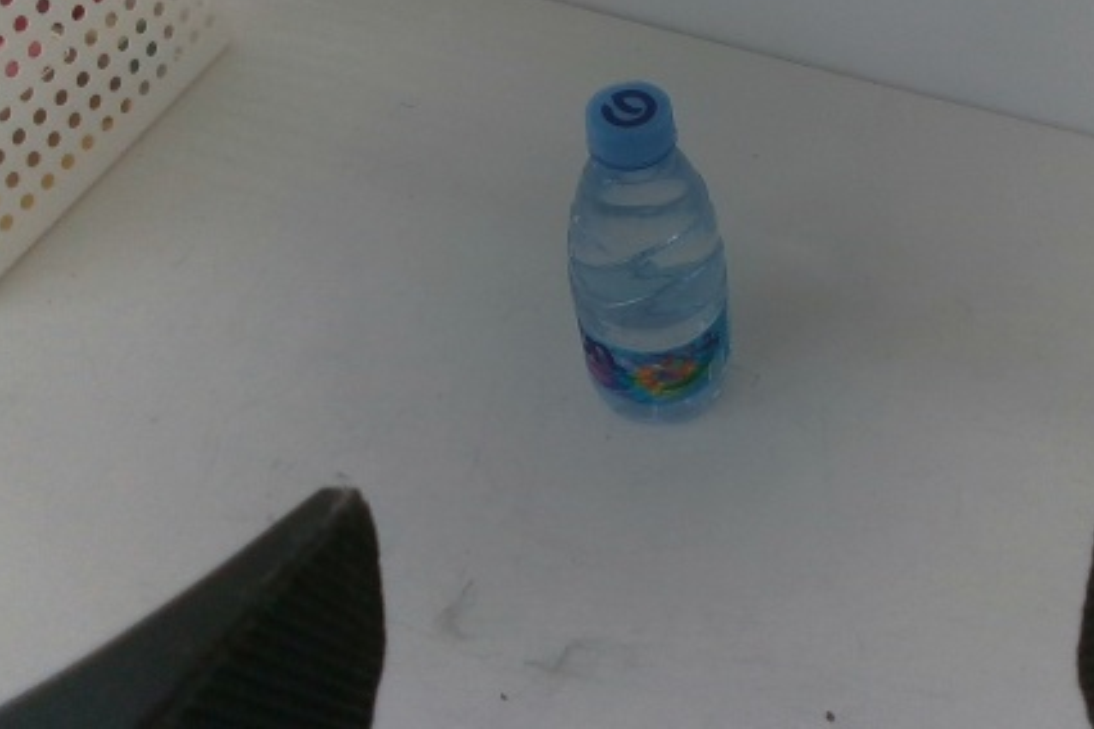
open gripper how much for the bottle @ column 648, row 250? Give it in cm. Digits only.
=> 6.1
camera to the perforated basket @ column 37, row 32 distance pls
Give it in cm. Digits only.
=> 57.0
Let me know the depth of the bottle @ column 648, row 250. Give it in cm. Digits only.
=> 43.4
